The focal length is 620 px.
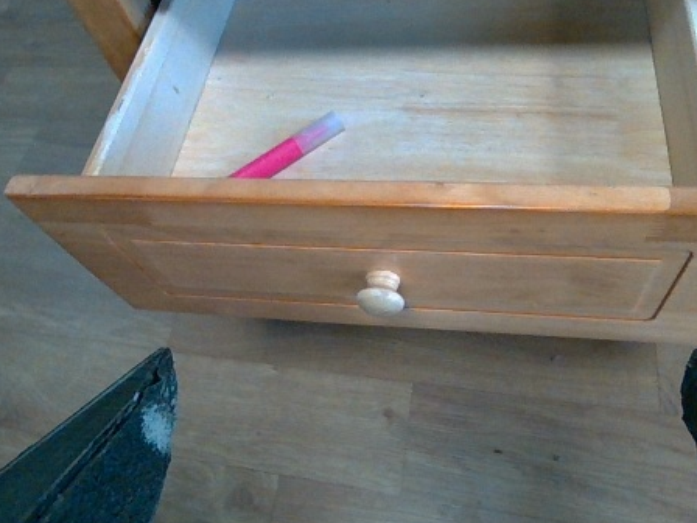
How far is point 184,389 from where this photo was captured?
2.253 ft

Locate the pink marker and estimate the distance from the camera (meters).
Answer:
(290,148), 0.416 meters

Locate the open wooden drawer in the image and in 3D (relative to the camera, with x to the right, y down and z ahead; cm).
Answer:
(413, 242), at (3.1, -0.9, 29.2)

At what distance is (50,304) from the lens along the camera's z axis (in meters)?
0.775

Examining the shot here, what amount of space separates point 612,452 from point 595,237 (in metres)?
0.392

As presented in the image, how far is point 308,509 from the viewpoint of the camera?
605 millimetres

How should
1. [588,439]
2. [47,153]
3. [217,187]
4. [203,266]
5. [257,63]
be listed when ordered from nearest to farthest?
[217,187]
[203,266]
[257,63]
[588,439]
[47,153]

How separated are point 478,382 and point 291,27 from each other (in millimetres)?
386

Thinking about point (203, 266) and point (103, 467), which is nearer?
point (103, 467)

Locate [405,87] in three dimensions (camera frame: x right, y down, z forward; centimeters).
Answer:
(4.1, -12.4, 43.6)

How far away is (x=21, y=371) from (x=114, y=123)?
0.488 meters

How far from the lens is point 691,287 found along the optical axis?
0.292m

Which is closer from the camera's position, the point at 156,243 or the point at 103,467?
the point at 103,467

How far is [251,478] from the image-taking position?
628 millimetres

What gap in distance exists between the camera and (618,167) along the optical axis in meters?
0.375

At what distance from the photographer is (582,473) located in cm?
57.5

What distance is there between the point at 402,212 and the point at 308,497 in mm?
425

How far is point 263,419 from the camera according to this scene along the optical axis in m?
0.654

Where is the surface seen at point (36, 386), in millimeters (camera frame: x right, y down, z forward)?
(-356, 142, 723)
